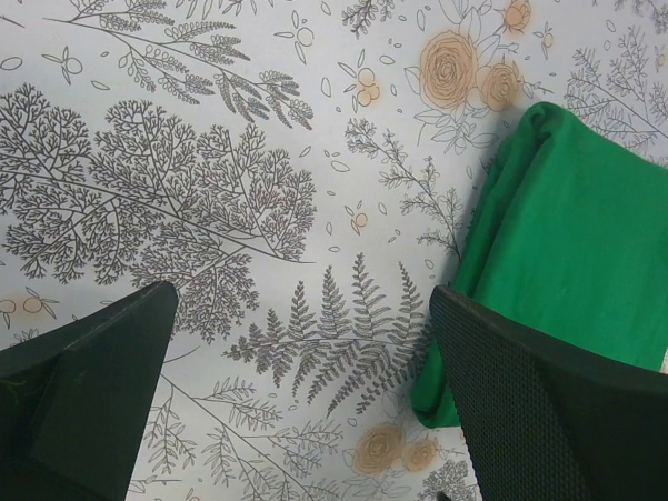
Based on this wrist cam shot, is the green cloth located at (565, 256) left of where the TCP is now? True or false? false
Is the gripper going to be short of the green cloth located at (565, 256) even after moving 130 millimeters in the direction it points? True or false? false
